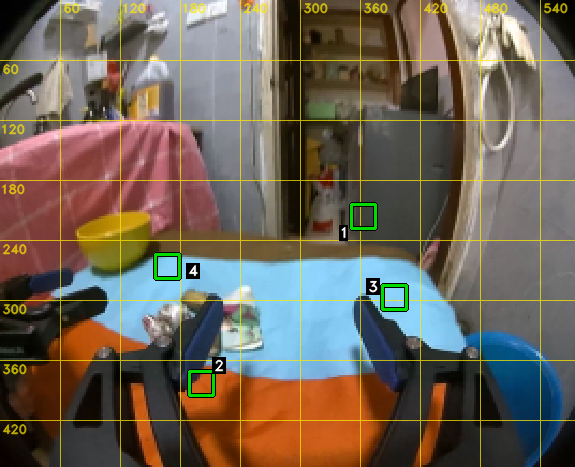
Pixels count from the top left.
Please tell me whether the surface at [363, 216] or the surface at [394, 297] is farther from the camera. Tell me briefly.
Farther: the surface at [363, 216]
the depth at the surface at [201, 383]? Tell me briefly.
About 0.125 metres.
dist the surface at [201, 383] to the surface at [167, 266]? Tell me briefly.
0.195 metres
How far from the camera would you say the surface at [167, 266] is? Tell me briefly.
Roughly 0.276 metres.
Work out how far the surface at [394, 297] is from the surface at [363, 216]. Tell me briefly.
Roughly 0.937 metres.
